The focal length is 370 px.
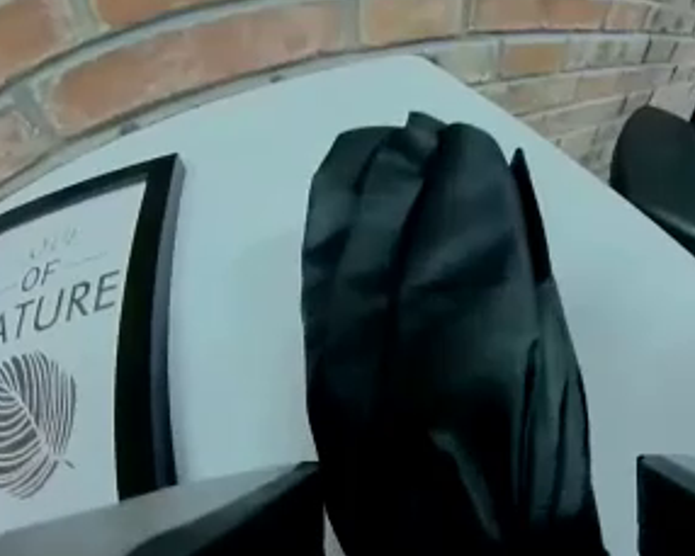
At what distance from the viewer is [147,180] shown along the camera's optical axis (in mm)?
203

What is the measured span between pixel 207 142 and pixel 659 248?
11.18 inches

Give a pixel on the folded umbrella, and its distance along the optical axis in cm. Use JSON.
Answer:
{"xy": [438, 331], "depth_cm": 8.0}

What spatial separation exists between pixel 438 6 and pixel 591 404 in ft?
1.148

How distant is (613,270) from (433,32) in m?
0.288

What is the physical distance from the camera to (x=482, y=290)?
82 millimetres

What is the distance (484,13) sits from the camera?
0.308m

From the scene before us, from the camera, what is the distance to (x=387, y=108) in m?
0.251

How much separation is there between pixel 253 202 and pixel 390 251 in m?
0.125

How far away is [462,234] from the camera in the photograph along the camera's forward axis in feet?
0.293

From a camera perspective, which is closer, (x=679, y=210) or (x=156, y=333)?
(x=156, y=333)

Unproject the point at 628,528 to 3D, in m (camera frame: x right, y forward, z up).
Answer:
(0.086, 0.081, -0.085)

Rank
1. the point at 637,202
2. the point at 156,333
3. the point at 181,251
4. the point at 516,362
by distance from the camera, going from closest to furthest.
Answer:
1. the point at 516,362
2. the point at 156,333
3. the point at 181,251
4. the point at 637,202

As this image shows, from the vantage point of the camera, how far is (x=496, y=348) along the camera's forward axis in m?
0.060

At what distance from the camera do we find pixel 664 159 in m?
0.229

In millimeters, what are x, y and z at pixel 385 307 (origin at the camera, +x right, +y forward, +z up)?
(9, 88, -7)

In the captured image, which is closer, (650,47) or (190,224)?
(190,224)

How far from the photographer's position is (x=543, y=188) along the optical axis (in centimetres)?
18.7
